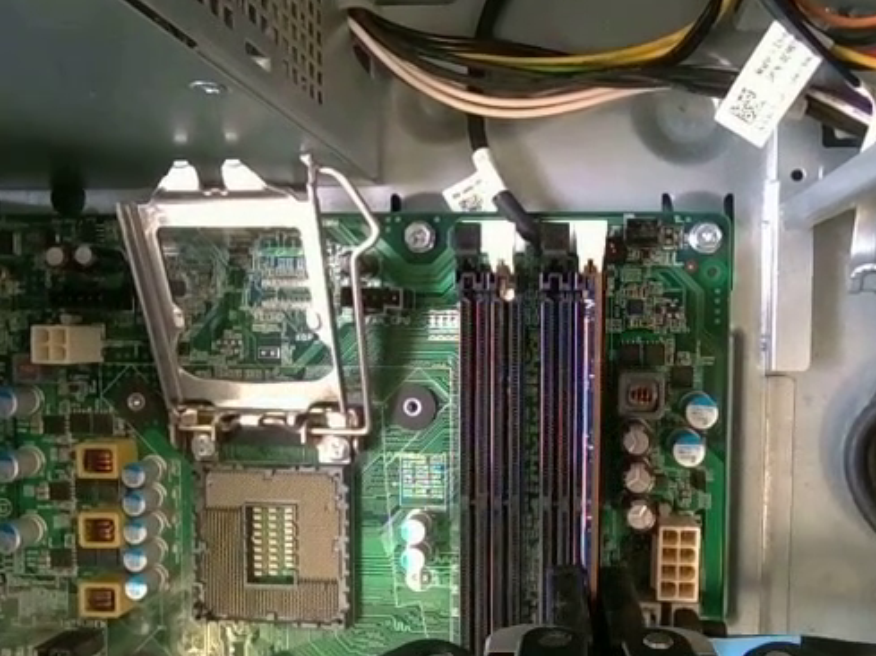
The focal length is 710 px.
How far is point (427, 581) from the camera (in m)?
0.186
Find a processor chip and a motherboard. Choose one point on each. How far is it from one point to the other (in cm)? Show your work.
Processor chip: at (273, 524), depth ≈ 18.6 cm
Motherboard: at (196, 542), depth ≈ 18.6 cm
Offset across the image ≈ 2.1 cm
Depth offset = 18.6 - 18.6 = 0.0 cm
Total distance = √(offset across the image² + depth offset²) = √(2.1² + 0.0²) = 2.1 cm
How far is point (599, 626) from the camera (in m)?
0.141
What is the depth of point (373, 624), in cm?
18.7
